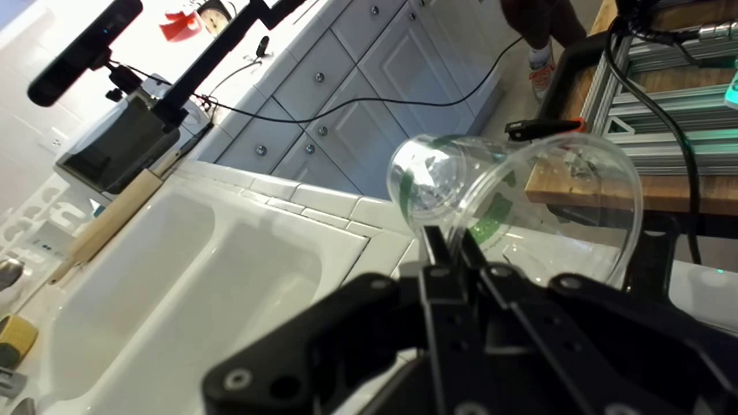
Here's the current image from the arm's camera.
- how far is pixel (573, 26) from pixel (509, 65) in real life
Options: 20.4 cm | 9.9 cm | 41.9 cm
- 41.9 cm
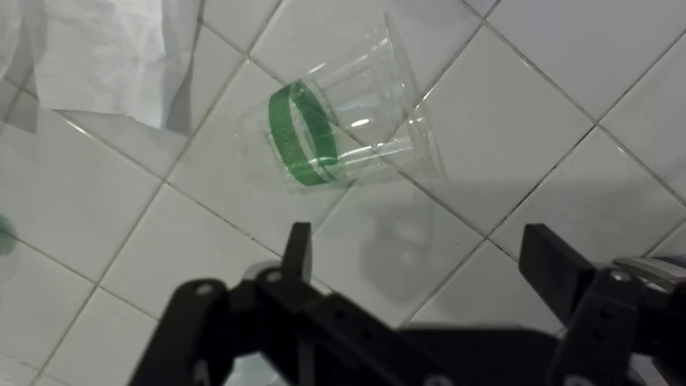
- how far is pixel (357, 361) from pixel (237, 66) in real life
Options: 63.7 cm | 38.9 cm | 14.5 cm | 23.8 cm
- 23.8 cm
